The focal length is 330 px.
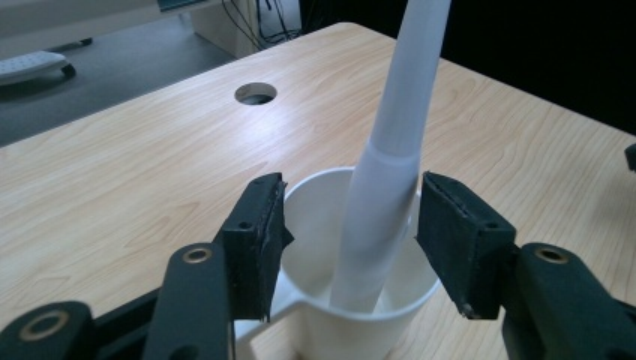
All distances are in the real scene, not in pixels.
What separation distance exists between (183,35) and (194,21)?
0.096 m

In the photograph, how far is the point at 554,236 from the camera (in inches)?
10.00

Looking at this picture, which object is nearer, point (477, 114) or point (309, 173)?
point (309, 173)

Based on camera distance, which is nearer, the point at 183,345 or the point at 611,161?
the point at 183,345

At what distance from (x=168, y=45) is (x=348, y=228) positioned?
196.6 centimetres

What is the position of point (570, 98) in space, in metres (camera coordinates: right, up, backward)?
(0.477, 0.155, -0.610)

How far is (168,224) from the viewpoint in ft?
0.836

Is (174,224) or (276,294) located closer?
(276,294)

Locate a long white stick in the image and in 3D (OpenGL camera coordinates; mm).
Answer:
(390, 171), at (20, 2, -92)

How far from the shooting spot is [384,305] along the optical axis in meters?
0.204

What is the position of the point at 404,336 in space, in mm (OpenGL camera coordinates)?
(53, -97, -201)

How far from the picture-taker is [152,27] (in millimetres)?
1888

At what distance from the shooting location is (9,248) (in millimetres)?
237

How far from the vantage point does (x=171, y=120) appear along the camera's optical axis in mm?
345

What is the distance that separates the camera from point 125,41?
1.760 meters

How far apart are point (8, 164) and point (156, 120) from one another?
0.431 ft

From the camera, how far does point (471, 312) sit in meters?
0.075

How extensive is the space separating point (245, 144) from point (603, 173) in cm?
34.2
